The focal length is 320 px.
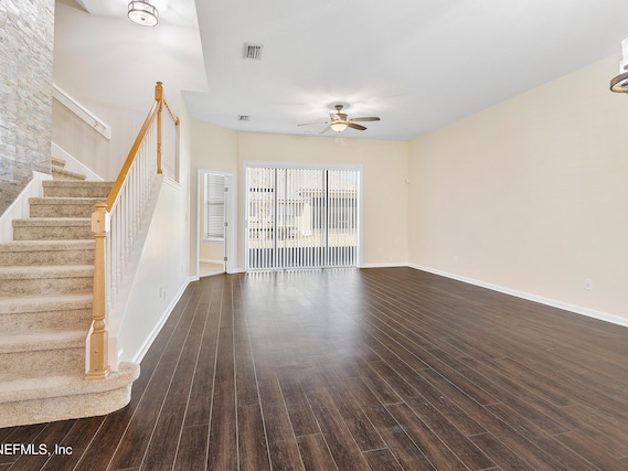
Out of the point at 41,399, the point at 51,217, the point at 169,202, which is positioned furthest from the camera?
the point at 169,202

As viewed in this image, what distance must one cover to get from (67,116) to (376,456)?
19.1 ft

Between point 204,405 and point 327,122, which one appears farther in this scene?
point 327,122

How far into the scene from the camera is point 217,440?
1.76 metres

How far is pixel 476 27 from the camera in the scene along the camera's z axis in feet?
10.7

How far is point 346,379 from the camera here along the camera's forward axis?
8.09ft

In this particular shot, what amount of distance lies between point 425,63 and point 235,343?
13.2 feet

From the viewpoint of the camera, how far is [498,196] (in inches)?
220

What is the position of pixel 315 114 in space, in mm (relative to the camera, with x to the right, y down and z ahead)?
(10, -2283, 5942)

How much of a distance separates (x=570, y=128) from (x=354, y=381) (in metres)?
4.55

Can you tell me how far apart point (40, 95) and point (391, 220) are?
701cm

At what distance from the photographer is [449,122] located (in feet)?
21.8

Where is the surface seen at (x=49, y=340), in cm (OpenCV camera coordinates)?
(-178, 70, 205)

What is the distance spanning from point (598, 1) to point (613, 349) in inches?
126

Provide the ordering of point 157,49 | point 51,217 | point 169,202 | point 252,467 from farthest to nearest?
point 157,49 > point 169,202 > point 51,217 > point 252,467

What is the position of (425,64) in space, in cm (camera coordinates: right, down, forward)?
(141, -218, 407)

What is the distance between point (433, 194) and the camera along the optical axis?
731 centimetres

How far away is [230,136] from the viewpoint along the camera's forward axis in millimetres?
6928

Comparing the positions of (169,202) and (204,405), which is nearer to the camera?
(204,405)

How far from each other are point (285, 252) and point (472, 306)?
13.8 feet

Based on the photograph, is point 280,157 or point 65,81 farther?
point 280,157

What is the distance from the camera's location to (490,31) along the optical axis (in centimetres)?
334

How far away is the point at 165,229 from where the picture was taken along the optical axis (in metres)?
3.79
